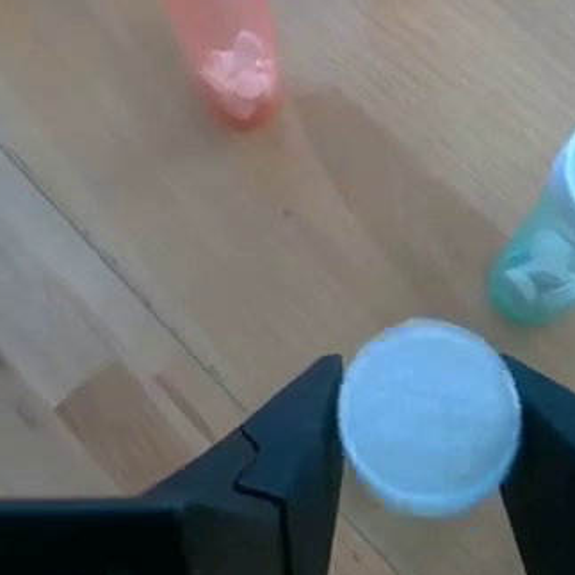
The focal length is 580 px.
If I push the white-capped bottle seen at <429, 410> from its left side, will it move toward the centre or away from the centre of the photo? Away from the centre.
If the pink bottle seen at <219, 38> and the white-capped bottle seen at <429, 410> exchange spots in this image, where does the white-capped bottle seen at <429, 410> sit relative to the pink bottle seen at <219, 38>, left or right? Left.
